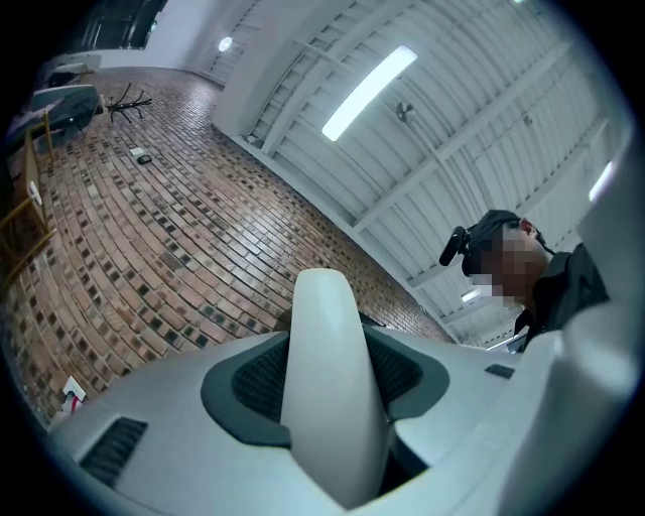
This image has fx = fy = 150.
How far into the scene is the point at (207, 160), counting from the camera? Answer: 0.948 meters
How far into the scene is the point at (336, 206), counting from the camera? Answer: 2.070 meters
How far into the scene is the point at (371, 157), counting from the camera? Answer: 1.581 meters
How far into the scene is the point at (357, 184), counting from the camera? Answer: 1.830 meters
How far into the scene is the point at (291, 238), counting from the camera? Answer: 1.148 meters
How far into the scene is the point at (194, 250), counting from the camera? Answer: 0.625 meters
